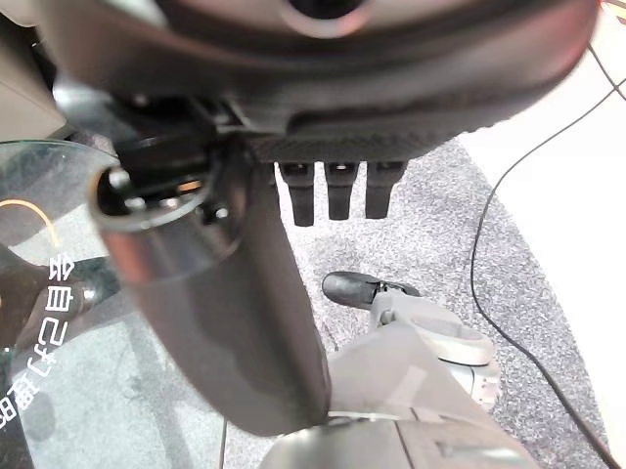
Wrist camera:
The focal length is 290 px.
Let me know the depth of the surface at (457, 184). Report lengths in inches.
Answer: 23.1 inches
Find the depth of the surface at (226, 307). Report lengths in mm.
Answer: 68 millimeters
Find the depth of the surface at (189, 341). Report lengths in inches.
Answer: 2.8 inches
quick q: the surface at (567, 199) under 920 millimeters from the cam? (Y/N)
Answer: Y
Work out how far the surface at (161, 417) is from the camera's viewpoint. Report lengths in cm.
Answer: 60.9 centimeters
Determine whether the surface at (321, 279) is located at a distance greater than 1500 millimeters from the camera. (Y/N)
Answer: N
